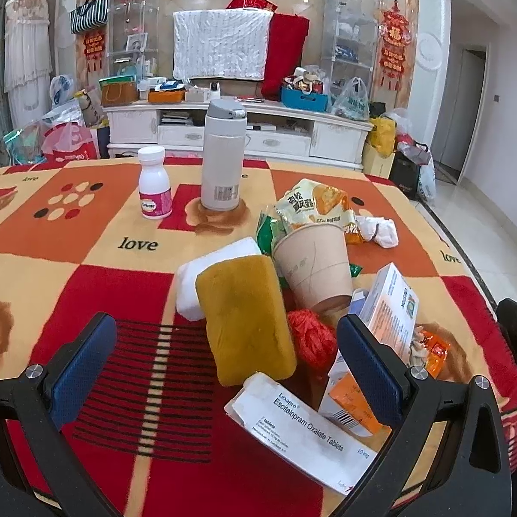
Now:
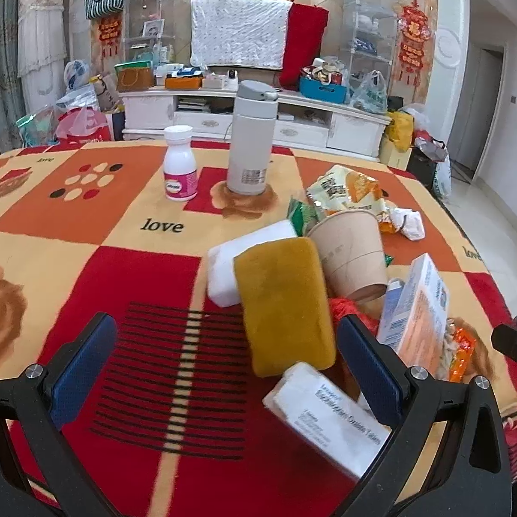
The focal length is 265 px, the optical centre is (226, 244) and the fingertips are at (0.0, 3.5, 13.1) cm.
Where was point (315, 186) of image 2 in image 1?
[282, 201]
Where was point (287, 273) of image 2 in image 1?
[243, 289]
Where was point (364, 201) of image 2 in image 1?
[332, 213]
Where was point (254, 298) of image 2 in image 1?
[215, 313]
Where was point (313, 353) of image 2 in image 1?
[272, 363]
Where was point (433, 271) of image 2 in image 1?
[398, 280]
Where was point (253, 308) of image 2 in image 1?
[214, 322]
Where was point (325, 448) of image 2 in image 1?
[283, 453]
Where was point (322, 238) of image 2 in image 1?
[287, 251]
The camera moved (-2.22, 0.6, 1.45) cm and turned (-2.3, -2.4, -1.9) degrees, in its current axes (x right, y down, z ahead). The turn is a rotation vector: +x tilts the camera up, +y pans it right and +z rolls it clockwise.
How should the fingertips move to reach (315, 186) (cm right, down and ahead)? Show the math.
In image 1: (282, 201)
Lens distortion: too large to triangulate
Depth ≈ 29.8 cm
Right of the camera ≈ 10.5 cm
Down from the camera ≈ -7.0 cm
From the fingertips = (right, down, depth) - fingertips = (10.5, -7.0, 29.8) - (0.0, 3.5, 13.1) = (10.5, -10.5, 16.7) cm
Between the fingers? no
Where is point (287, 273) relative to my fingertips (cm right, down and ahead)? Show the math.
In image 1: (243, 289)
Lens distortion: small
Corrected for the turn = (243, 289) rotated by (2.3, 2.4, 1.9) degrees = (253, 279)
Shift in x = 253 - 287 = -34 px
Pixels from centre = 253 - 226 = 27 px
Depth = (focal length · move right - pixels from centre · move ahead) / shift = (265 · (-2.22) - 27 · 1.45) / (-34) = (-588.3 - 39.15) / (-34) = -627.45 / (-34) = 18.5 cm
Right of the camera = (x - centre x) · depth / focal length = (287 - 226) · 18.5 / 265 = 4.3 cm
Down from the camera = (y - centre y) · depth / focal length = (273 - 244) · 18.5 / 265 = 2.0 cm
From the fingertips = (right, down, depth) - fingertips = (4.3, 2.0, 18.5) - (0.0, 3.5, 13.1) = (4.3, -1.5, 5.4) cm
Between the fingers? no
